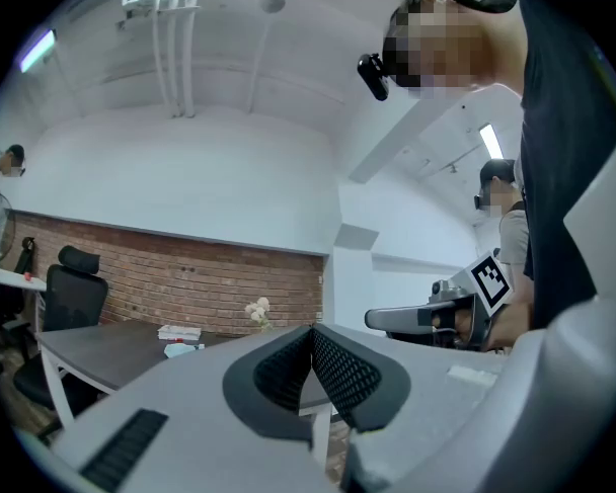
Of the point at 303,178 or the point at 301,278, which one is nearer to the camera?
the point at 301,278

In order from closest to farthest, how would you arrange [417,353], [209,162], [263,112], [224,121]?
1. [417,353]
2. [209,162]
3. [224,121]
4. [263,112]

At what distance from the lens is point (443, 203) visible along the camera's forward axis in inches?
102.66

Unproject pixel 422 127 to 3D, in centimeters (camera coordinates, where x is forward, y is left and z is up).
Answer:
(77.8, -82.2, 86.7)

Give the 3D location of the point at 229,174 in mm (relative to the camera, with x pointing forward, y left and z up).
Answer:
(1185, 682, 623)

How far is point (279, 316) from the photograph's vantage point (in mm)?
1149

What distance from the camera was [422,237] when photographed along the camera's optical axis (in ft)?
6.140

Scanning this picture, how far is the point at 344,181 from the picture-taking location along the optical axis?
4.371ft

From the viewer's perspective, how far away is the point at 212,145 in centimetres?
120.1

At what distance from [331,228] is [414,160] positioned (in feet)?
6.935

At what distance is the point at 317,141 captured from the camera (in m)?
1.721

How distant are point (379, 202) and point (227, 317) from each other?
1911 mm

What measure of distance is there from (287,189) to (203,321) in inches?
50.20

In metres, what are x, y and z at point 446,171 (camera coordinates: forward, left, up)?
(2.054, -2.509, 1.377)

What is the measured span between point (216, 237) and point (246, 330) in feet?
2.383

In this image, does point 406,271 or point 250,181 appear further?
point 406,271

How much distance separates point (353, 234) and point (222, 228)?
3.378ft

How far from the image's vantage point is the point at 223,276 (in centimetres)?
108.9

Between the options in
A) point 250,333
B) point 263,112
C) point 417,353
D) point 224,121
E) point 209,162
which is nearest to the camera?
point 417,353

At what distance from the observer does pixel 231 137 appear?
4.272 feet

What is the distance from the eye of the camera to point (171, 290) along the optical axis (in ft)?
3.004

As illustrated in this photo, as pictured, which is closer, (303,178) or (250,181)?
(250,181)

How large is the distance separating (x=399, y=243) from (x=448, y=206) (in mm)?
2584
